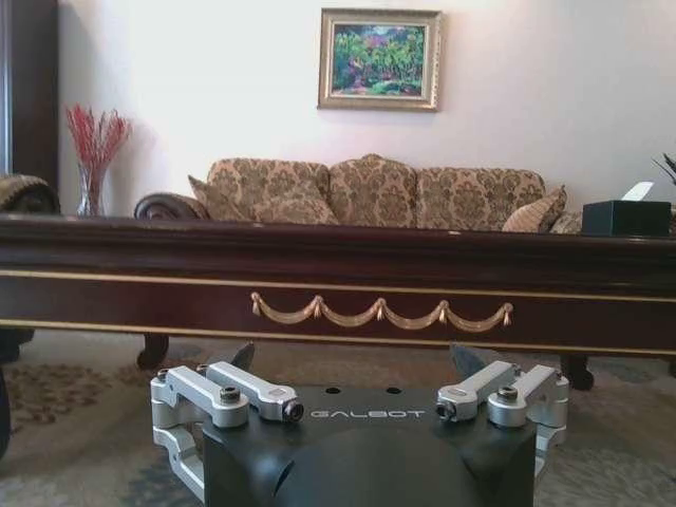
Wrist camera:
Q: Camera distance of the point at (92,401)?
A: Approx. 1161 millimetres
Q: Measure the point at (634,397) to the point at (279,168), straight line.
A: Approx. 2031 millimetres
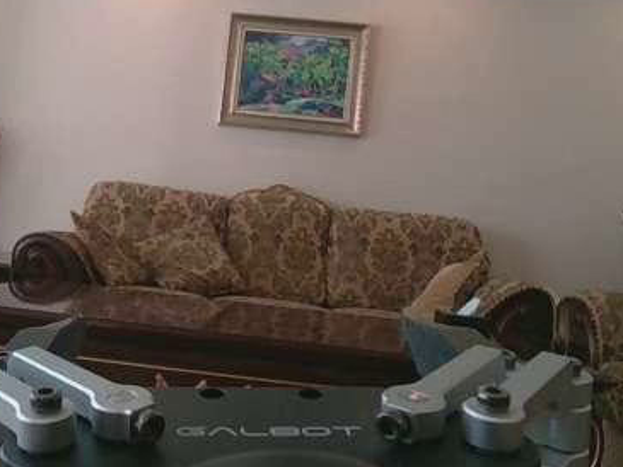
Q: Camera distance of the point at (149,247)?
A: Approx. 3229 millimetres
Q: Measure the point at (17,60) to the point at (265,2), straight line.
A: Approx. 1489 millimetres
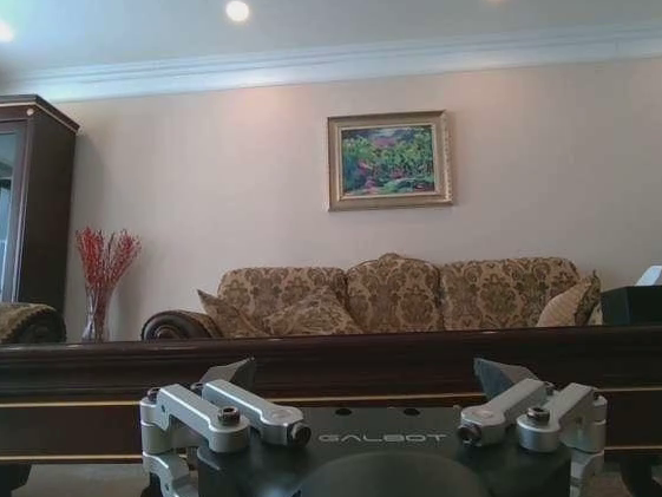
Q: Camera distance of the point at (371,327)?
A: Approx. 2501 millimetres
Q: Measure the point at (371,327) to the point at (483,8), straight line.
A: Approx. 2102 millimetres
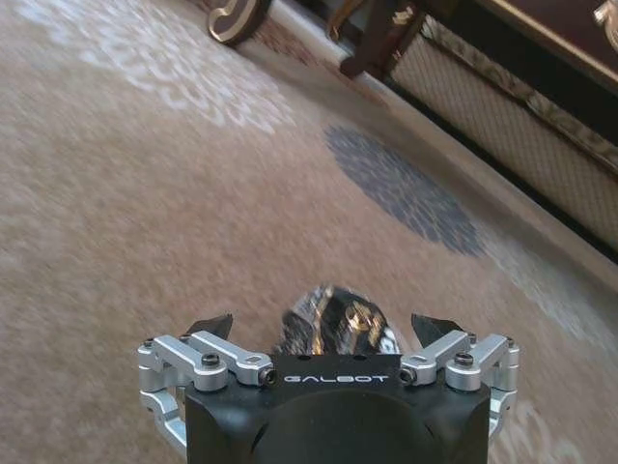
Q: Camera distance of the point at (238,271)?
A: Approx. 308 millimetres
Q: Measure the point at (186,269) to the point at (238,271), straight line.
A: Approx. 44 millimetres
